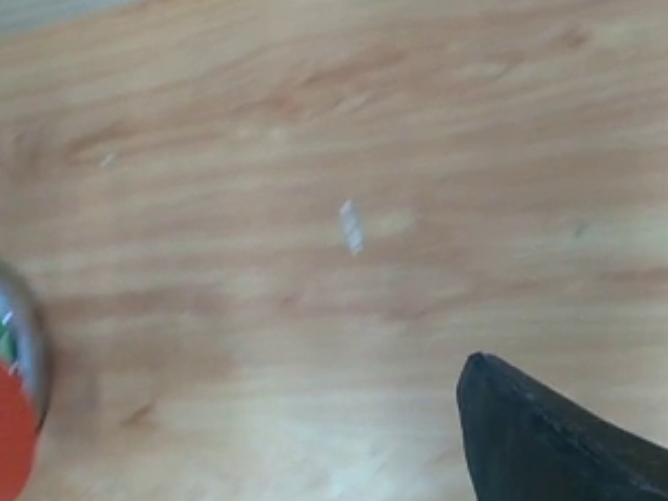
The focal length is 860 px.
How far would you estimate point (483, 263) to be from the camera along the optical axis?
408 mm

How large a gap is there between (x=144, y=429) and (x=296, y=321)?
0.355 feet

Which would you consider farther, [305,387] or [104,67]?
[104,67]

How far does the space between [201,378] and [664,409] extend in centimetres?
22.5

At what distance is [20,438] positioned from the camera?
1.275 ft

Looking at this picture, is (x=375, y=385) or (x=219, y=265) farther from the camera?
(x=219, y=265)

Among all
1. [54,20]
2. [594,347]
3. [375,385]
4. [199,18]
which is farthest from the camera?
[54,20]

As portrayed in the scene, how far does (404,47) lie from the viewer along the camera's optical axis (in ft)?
1.424

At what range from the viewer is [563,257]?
0.396 metres

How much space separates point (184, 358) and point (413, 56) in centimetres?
19.8

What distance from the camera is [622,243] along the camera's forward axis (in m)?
0.388

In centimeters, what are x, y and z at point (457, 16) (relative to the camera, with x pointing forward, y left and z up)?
(42.6, -5.9, 11.3)

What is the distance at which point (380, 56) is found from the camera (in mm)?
438

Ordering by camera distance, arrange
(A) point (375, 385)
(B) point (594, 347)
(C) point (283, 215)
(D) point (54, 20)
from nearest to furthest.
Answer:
(B) point (594, 347) → (A) point (375, 385) → (C) point (283, 215) → (D) point (54, 20)

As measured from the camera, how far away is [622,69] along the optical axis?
39.6cm

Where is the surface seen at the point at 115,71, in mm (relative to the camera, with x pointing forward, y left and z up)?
(496, 129, 105)

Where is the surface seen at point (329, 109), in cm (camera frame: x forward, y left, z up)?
(44.5, 0.3, 7.2)

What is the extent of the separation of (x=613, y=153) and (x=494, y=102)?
59mm

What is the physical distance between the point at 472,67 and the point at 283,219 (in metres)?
0.120

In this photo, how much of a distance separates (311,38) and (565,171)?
148 millimetres

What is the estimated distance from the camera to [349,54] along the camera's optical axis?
44.5 centimetres

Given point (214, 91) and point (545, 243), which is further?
point (214, 91)

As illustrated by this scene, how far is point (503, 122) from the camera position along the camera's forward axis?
16.22 inches
